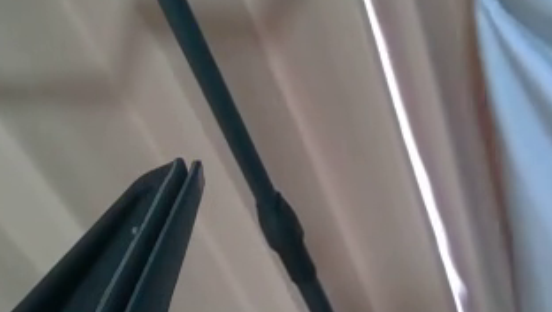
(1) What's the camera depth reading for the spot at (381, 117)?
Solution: about 662 mm
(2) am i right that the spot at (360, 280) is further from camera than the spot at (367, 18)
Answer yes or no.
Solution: yes
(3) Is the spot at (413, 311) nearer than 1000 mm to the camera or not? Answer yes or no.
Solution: yes
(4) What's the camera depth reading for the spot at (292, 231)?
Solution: about 568 mm
